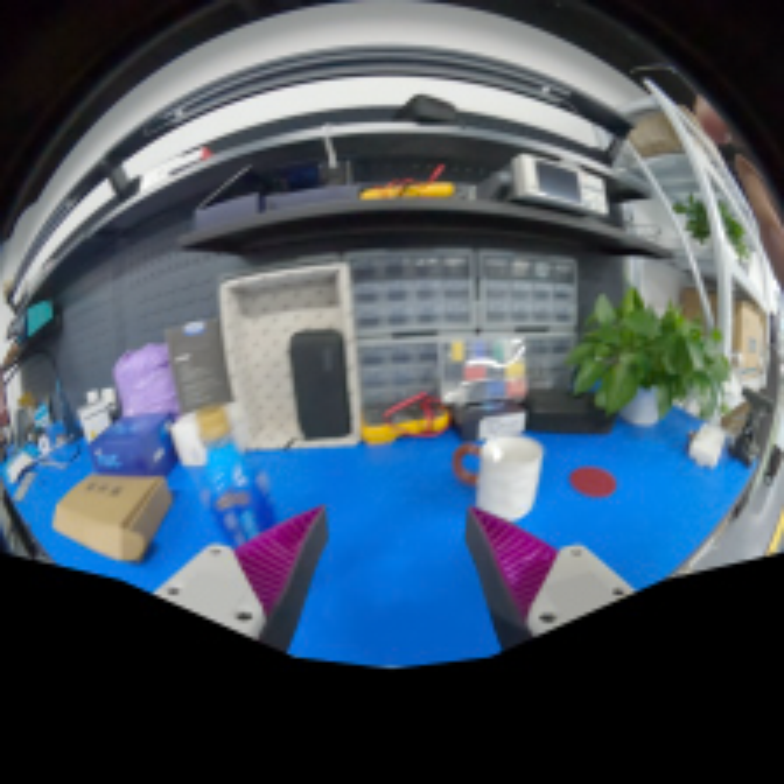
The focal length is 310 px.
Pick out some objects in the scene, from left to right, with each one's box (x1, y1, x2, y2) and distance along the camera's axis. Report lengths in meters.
1. purple plastic bag: [116, 343, 178, 416], 0.541 m
2. blue plastic bottle: [196, 406, 273, 546], 0.222 m
3. black rectangular case: [290, 329, 350, 441], 0.555 m
4. clear plastic drawer cabinet: [346, 248, 476, 336], 0.619 m
5. yellow multimeter: [360, 392, 452, 444], 0.629 m
6. white mug: [452, 438, 542, 522], 0.338 m
7. clear plastic drawer cabinet: [480, 252, 578, 329], 0.635 m
8. black rectangular case: [525, 388, 616, 434], 0.573 m
9. red round coaster: [570, 469, 616, 497], 0.414 m

